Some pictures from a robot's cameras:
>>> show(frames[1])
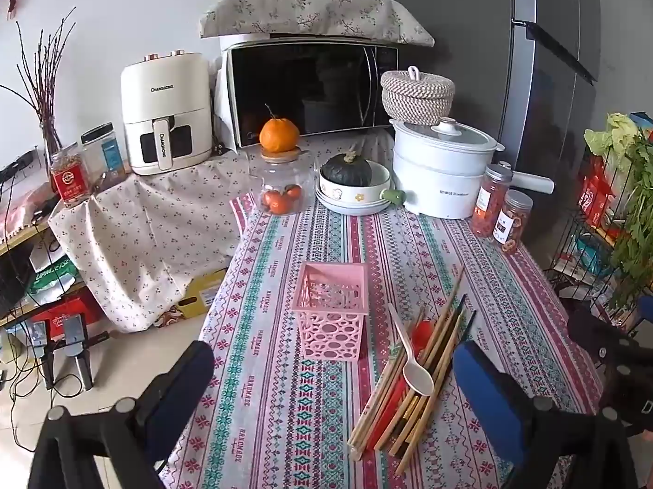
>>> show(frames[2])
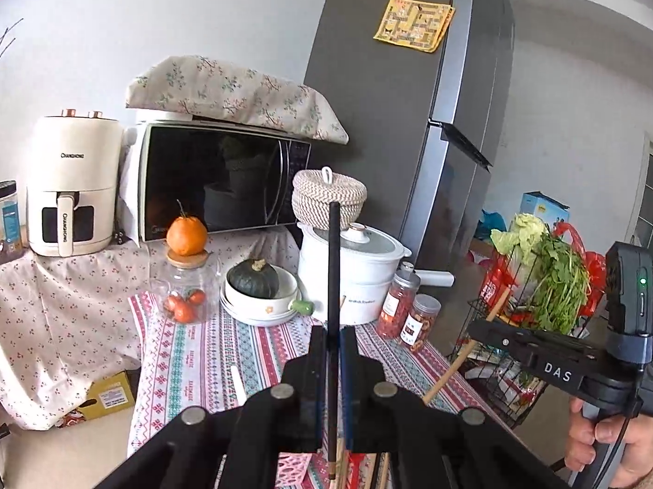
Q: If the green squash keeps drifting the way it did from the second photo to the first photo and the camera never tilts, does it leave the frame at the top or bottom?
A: top
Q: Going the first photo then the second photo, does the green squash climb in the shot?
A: no
